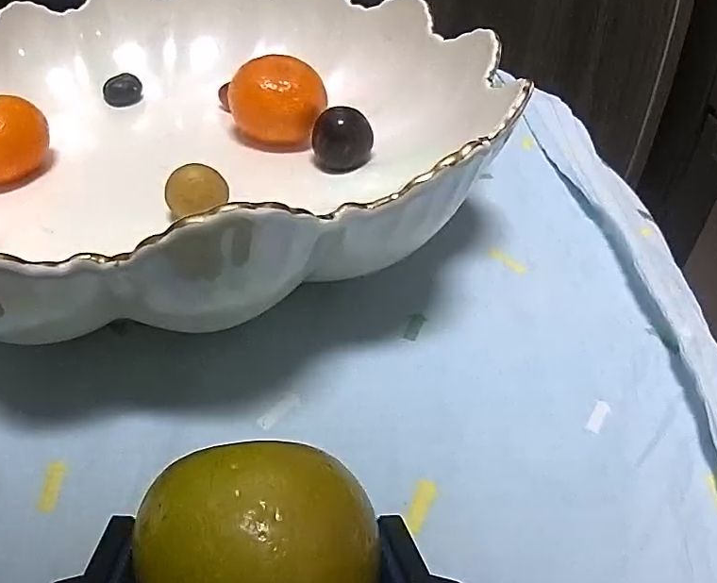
3D distance between the large yellow-green citrus @ x=256, y=557 and the surface at x=488, y=467: 84 millimeters
the large yellow-green citrus @ x=256, y=557 depth value: 82 millimeters
the surface at x=488, y=467 distance from lens: 148 millimeters
far object the surface at x=391, y=2 vs the surface at x=469, y=88: The surface at x=391, y=2
the surface at x=539, y=318 observed depth: 196 millimeters
estimated depth of the surface at x=84, y=206: 216 millimeters
the surface at x=21, y=293 depth value: 110 millimeters
the surface at x=700, y=208 range from camera: 520 millimeters
